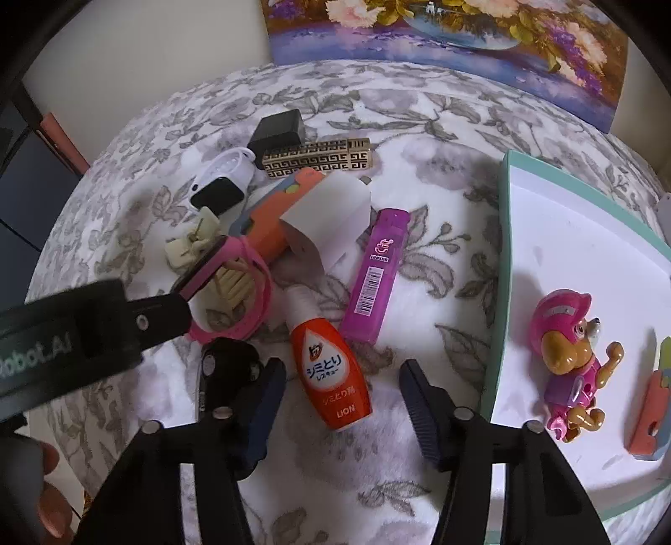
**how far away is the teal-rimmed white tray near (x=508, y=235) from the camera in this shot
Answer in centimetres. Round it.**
11 centimetres.

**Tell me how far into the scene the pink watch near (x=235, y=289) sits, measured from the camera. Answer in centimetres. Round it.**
15 centimetres.

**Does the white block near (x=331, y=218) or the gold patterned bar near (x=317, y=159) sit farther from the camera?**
The gold patterned bar.

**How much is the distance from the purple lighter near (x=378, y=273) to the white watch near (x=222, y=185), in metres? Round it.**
0.12 metres.

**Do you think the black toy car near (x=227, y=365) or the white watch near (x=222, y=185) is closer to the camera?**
The black toy car.

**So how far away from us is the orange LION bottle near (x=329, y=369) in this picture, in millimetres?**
107 millimetres.

